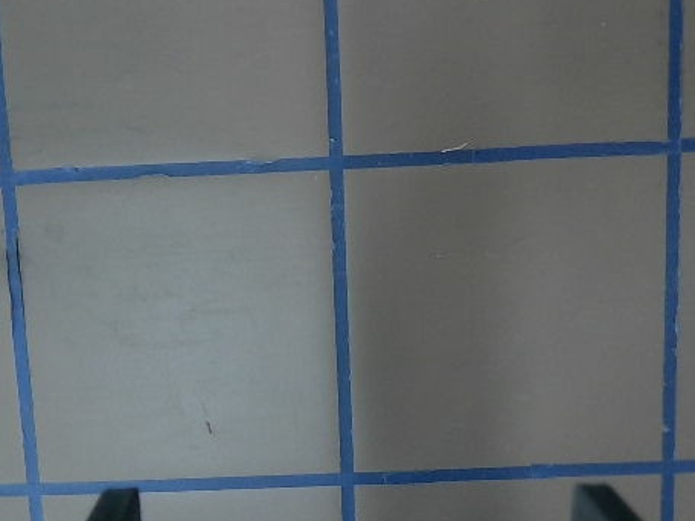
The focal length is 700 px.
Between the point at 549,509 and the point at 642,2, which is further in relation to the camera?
the point at 549,509

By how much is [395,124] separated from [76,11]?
24.1cm

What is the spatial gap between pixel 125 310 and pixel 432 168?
0.816 feet

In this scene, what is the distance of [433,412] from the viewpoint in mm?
537

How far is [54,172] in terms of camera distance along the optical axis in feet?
1.643

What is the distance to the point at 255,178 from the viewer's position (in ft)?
1.669

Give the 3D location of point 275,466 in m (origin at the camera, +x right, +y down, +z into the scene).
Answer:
(-0.055, 0.157, 0.538)

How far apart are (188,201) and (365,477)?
247 mm

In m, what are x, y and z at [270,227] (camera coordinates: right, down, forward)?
(-0.057, -0.024, 0.514)

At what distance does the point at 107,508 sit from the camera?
5.27 inches

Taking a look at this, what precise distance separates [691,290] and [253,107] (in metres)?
0.345

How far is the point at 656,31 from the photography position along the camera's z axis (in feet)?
1.666

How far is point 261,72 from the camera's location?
499mm

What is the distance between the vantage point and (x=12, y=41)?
0.487m

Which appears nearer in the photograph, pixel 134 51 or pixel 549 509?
pixel 134 51

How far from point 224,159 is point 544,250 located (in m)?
0.242

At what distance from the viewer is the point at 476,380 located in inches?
21.08

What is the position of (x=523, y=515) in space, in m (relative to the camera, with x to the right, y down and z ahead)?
(0.133, 0.194, 0.551)

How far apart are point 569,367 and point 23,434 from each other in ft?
1.360

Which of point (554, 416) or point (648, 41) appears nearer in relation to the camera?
point (648, 41)

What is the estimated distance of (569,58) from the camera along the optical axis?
0.508 m
